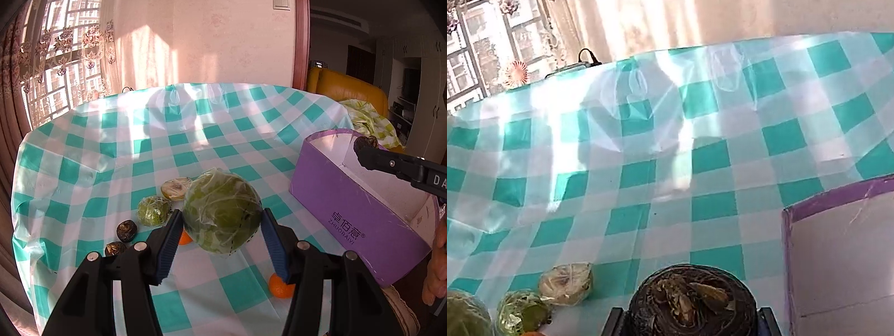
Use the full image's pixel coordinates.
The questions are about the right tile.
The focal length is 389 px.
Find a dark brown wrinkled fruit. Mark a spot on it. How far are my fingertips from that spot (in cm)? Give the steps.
Where the fingertips would meet: at (694, 331), depth ≈ 12.9 cm
Dark brown wrinkled fruit: at (694, 323), depth ≈ 10.7 cm
Forward = object depth - fingertip depth = 10.7 - 12.9 = -2.2 cm
Right of the fingertips ≈ 0.0 cm
Down from the fingertips ≈ -0.9 cm
Straight-line distance = √(forward² + right² + down²) = √((-2.2)² + 0.0² + (-0.9)²) = 2.4 cm
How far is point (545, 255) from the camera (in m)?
0.48
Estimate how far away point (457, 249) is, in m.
0.52
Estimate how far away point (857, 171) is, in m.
0.46
